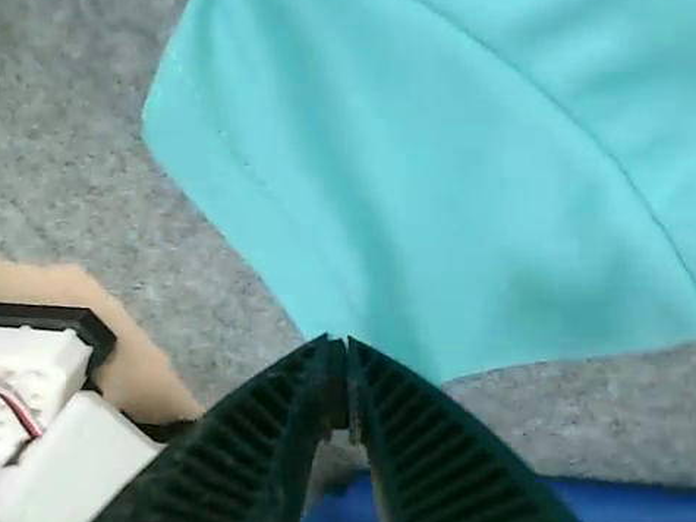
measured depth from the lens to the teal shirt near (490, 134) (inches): 5.9
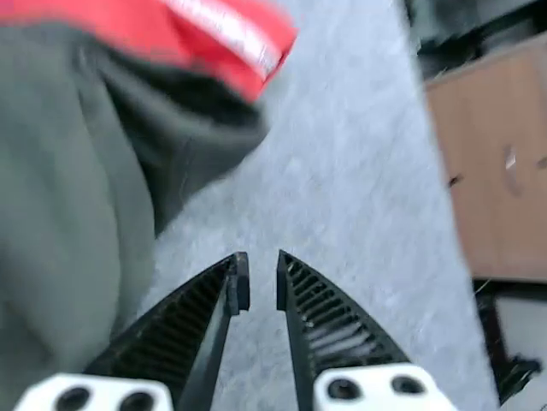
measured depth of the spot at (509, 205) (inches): 35.8
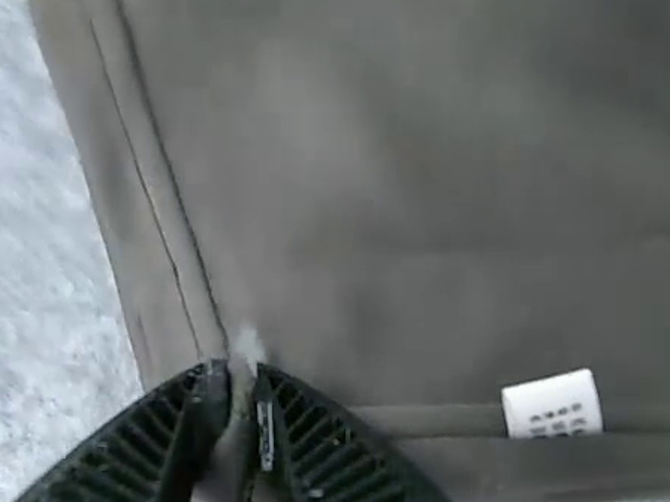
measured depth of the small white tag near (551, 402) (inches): 6.2
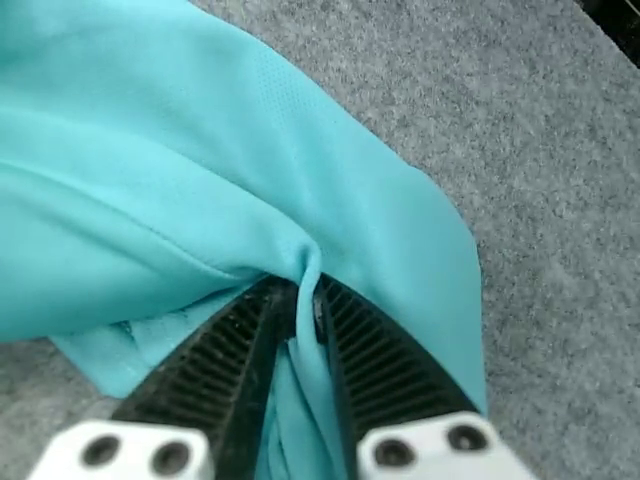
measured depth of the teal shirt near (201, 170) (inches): 5.2
